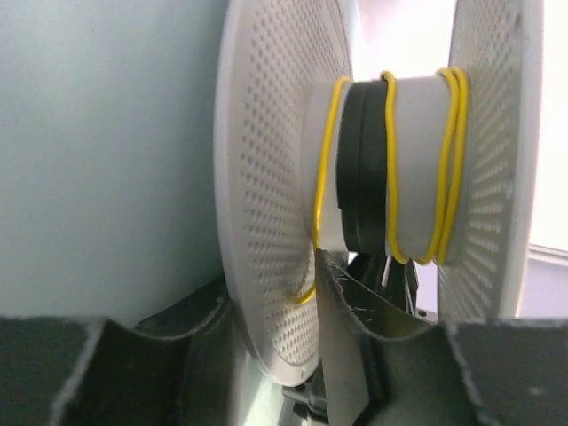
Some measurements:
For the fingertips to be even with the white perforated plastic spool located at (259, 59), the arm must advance 0.026 m.
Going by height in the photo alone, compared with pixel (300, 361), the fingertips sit higher.
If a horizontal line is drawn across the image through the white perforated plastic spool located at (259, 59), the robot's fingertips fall below it.
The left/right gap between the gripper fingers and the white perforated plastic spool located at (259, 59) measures 0.007 m to the left.
